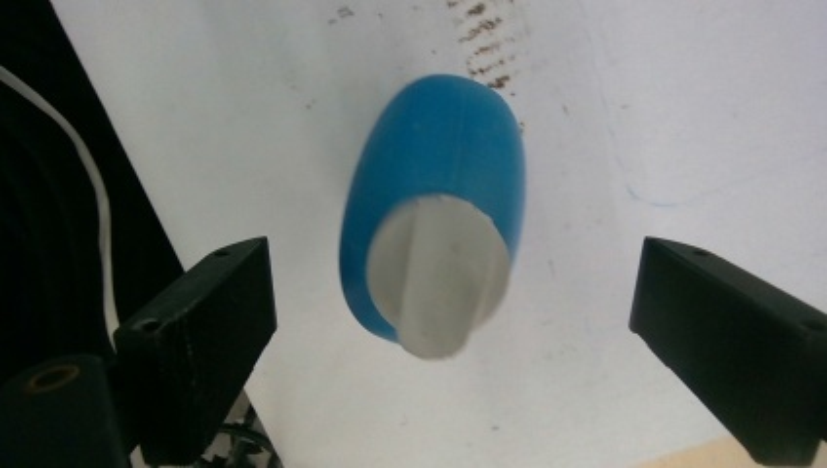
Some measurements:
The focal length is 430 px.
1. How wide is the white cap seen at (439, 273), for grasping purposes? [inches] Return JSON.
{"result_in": 1.3}
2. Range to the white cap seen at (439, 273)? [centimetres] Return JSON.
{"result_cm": 9.0}
